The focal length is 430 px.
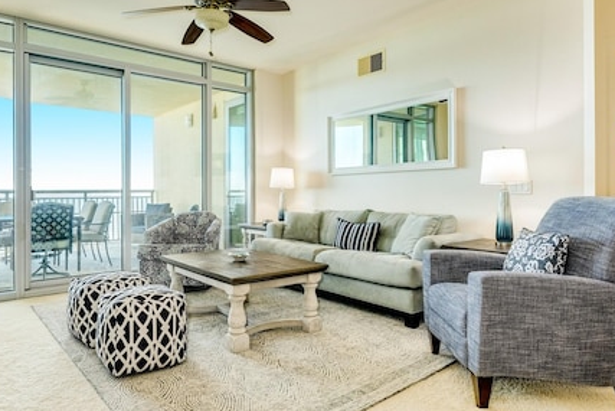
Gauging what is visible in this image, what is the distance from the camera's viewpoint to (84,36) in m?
4.35

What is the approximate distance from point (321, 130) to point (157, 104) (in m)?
2.05

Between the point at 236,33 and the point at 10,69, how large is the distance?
2.24m

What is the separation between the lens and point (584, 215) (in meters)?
2.44

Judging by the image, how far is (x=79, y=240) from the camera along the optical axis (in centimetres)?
455

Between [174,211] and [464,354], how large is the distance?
3951 millimetres

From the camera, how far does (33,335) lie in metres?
2.98

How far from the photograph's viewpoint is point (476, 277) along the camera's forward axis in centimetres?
211

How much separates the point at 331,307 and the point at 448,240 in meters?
1.10

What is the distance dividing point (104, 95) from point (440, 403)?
14.4 feet

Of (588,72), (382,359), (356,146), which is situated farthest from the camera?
(356,146)

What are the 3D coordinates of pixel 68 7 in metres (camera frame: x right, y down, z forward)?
(-2.17, -1.79, 3.73)

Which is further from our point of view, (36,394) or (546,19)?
(546,19)

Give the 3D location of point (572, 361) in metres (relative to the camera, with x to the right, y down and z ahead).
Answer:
(1.19, 0.70, 2.07)

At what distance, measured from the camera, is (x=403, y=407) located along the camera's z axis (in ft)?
6.84

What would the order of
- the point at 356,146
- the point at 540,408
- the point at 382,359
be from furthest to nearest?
the point at 356,146, the point at 382,359, the point at 540,408

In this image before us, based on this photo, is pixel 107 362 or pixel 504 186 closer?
pixel 107 362

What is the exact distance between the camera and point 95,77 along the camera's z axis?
4.57 meters

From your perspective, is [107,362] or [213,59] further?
[213,59]

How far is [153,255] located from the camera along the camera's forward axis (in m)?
3.95

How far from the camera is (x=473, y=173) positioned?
13.3 feet

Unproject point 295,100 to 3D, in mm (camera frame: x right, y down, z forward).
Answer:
(-172, -1463, 5958)

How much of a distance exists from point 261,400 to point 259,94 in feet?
14.9
